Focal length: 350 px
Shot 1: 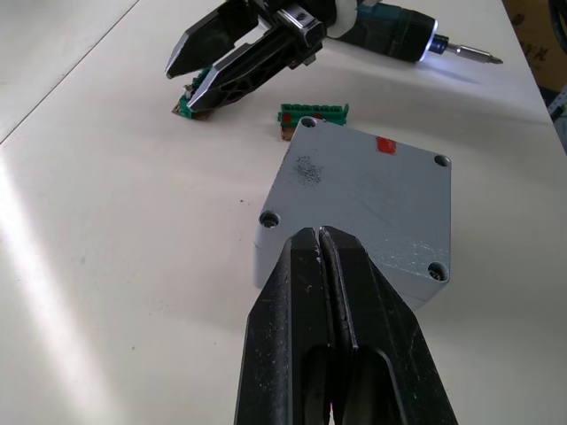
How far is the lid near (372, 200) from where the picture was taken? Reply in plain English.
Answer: Depth: 151 millimetres.
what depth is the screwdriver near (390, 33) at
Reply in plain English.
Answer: Around 295 millimetres.
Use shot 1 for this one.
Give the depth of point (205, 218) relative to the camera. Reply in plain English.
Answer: I'd estimate 203 millimetres.
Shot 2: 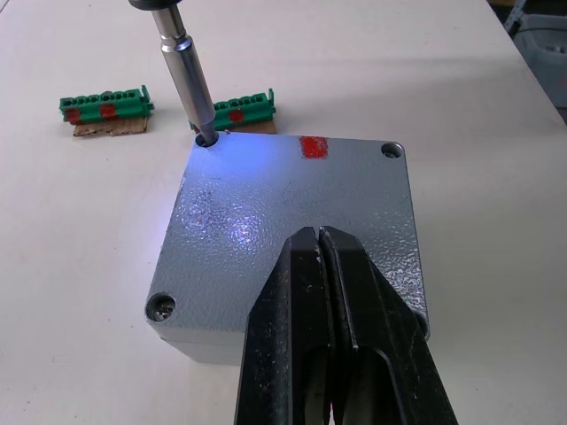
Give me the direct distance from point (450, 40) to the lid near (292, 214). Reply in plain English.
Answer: Looks like 225 millimetres.
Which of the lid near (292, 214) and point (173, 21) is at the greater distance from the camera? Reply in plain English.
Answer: It's the lid near (292, 214).
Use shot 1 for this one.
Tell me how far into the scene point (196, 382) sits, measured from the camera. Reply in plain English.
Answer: Roughly 153 millimetres from the viewpoint.
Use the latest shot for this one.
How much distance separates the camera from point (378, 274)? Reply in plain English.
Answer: It's 76 millimetres away.
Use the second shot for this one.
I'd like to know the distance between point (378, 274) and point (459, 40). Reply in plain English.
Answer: About 250 millimetres, straight-line.
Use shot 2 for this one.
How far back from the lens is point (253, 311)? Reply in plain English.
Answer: It's 70 millimetres away.
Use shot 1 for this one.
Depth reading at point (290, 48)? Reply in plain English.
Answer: Its depth is about 203 millimetres.
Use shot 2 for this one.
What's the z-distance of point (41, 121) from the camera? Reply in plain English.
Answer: Around 213 millimetres.
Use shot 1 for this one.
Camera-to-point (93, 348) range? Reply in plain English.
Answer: It's about 157 millimetres away.
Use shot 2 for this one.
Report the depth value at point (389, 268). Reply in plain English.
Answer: Its depth is about 99 millimetres.
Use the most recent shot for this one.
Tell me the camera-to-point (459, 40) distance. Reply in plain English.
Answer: Maybe 253 millimetres.
